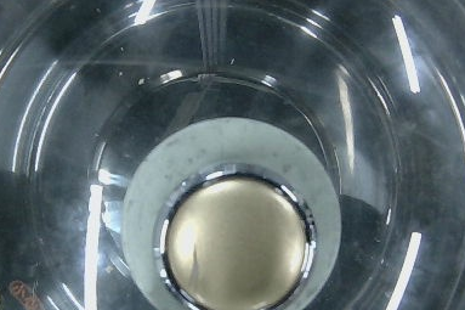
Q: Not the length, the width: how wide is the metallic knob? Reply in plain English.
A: The true width of the metallic knob is 3.8 centimeters.
